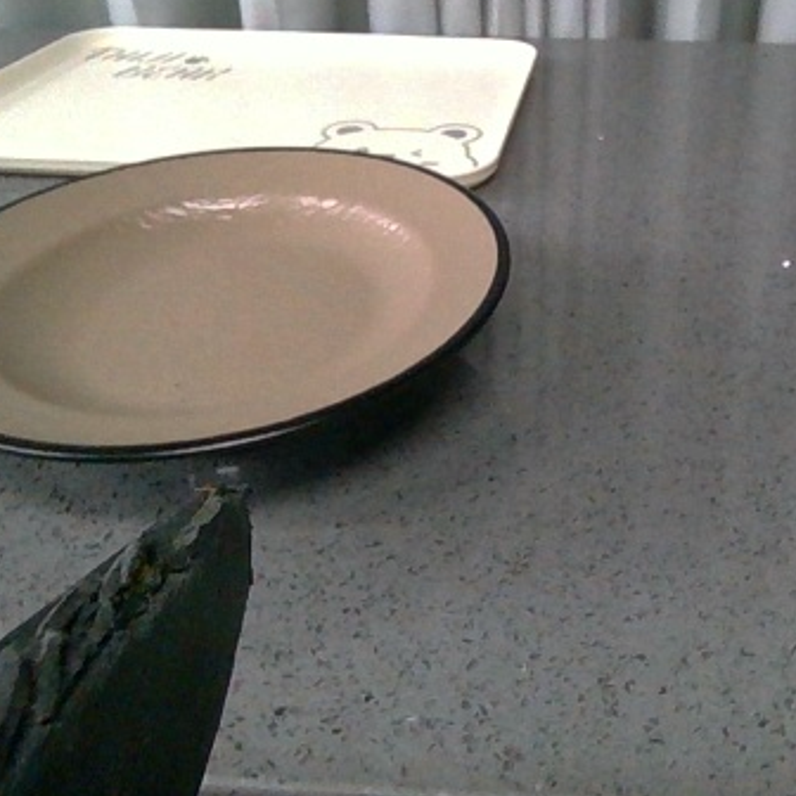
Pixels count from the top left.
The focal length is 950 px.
Can you see if the taupe plate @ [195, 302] is left of the fingertips? Reply YES or NO.
YES

Along the approach direction, how far is the taupe plate past the fingertips? No need to be exact.
261 millimeters

